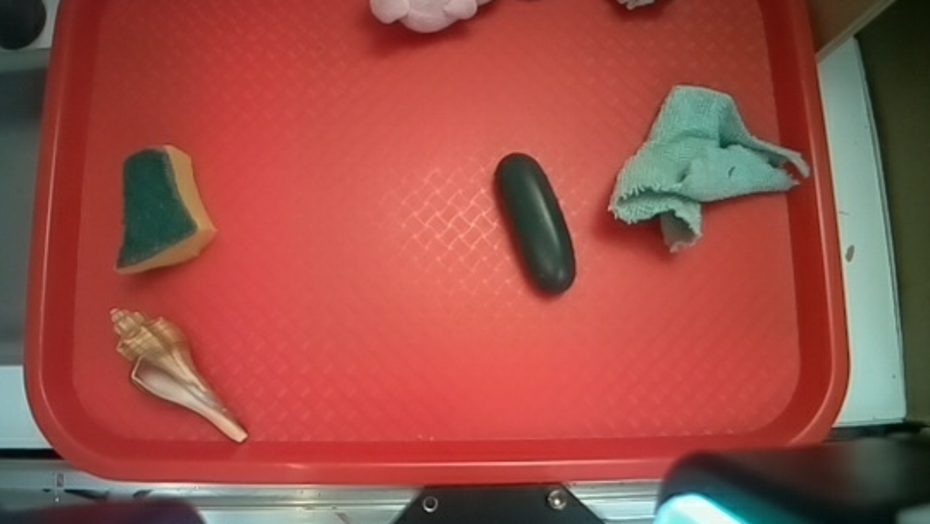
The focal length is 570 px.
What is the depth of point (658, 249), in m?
0.319
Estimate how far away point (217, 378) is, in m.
0.306
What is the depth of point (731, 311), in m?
0.317
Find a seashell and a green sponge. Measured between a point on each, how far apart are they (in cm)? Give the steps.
Seashell: at (174, 374), depth: about 29.0 cm
Green sponge: at (159, 207), depth: about 29.4 cm
Offset across the image: about 8.8 cm
Depth offset = 29.4 - 29.0 = 0.4 cm
Straight-line distance = sqrt(offset across the image^2 + depth offset^2) = sqrt(8.8^2 + 0.4^2) = 8.8 cm
